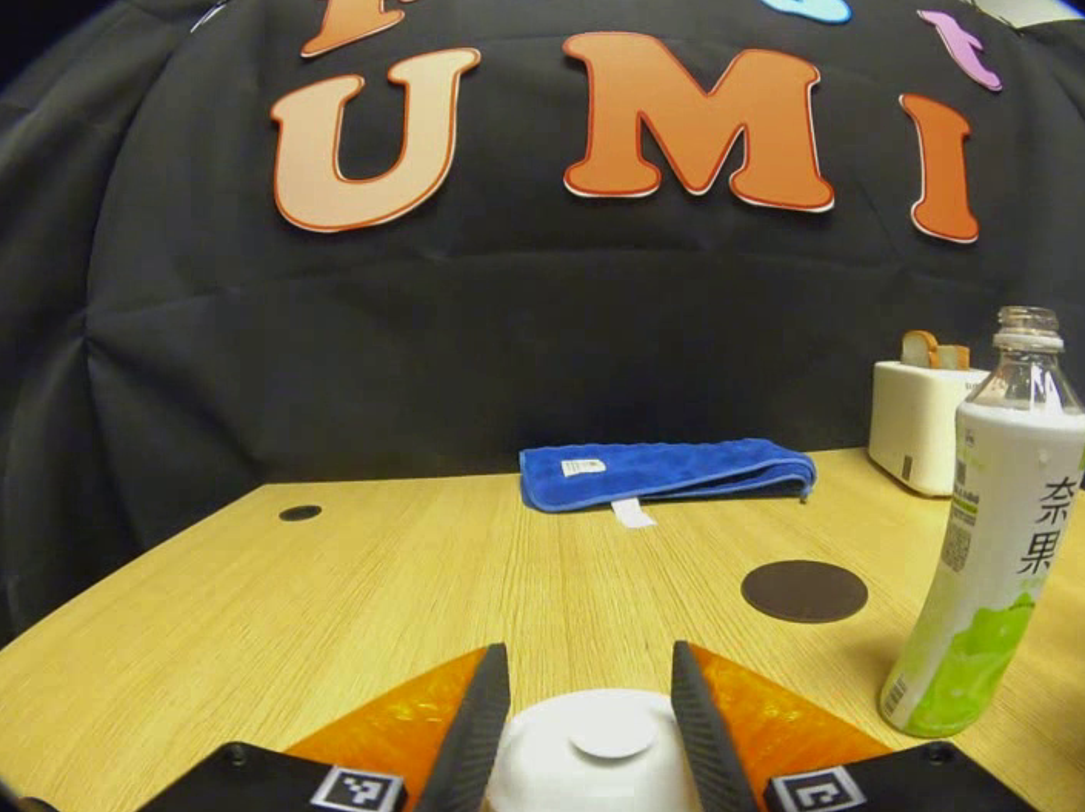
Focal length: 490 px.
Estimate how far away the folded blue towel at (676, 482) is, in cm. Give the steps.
Actual size ≈ 34.9 cm
Edge pixels: (520, 488), (816, 478)
Apparent size = sqrt((816 - 520)^2 + (488 - 478)^2) = 296 px
Distance = focal length * actual size / apparent size = 490 * 34.9 / 296 = 57.8 cm
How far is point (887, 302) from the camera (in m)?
0.557
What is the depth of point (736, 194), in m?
0.532
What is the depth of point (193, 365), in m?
0.543
